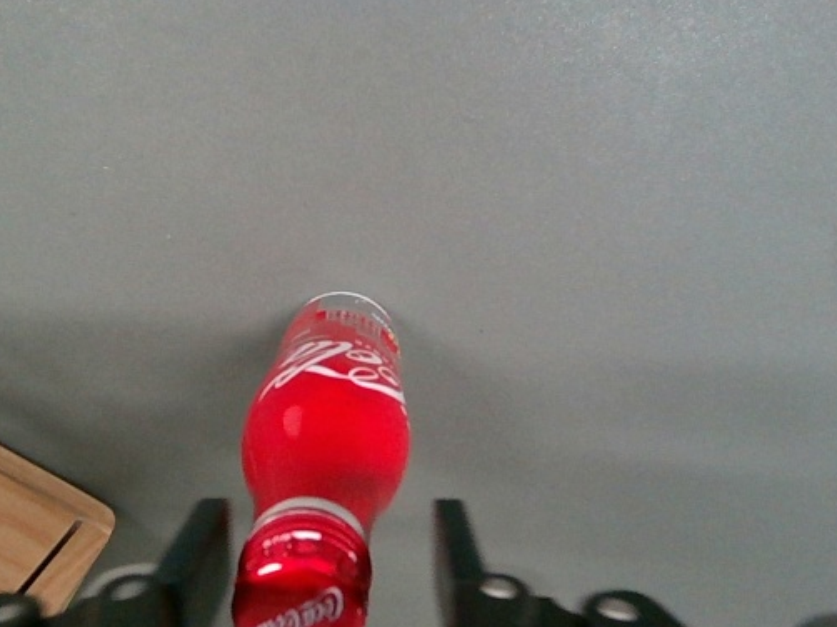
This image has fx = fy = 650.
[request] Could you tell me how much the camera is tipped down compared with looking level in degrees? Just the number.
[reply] 75
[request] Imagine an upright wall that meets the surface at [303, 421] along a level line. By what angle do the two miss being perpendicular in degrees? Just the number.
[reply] 63
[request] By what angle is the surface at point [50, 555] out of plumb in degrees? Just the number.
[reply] 1
